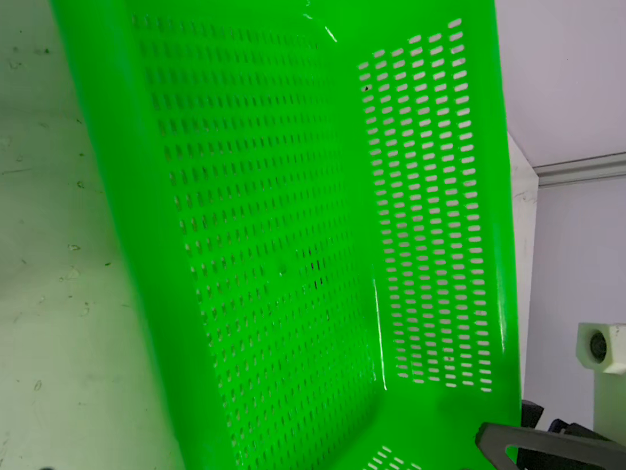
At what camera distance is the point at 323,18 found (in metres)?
0.29

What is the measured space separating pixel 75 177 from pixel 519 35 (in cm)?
51.6

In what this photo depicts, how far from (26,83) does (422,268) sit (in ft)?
0.86

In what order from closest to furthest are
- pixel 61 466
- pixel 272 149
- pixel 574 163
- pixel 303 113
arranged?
pixel 61 466, pixel 272 149, pixel 303 113, pixel 574 163

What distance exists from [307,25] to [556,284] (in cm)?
67.7

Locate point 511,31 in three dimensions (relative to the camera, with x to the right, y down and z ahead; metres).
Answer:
(0.220, -0.213, 0.500)

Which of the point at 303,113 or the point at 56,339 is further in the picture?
the point at 303,113

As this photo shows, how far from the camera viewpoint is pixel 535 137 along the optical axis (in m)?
0.71

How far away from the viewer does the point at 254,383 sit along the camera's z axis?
226 millimetres

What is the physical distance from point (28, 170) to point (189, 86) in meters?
0.09

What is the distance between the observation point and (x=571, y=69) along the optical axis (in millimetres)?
557

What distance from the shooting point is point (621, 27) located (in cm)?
49.3

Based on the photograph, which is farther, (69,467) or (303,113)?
(303,113)

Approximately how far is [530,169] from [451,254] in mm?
528

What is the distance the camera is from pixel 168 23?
0.20 metres

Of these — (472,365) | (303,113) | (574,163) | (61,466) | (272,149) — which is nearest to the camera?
(61,466)

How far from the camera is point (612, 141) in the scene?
0.71m

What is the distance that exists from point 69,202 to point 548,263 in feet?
2.65

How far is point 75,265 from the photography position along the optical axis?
0.524ft

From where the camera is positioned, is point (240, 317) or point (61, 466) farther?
point (240, 317)

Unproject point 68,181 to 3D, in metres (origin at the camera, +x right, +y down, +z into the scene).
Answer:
(-0.109, -0.022, 0.161)

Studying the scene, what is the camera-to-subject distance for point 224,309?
21.5cm

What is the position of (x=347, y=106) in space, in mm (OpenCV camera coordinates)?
(23, -87, 305)
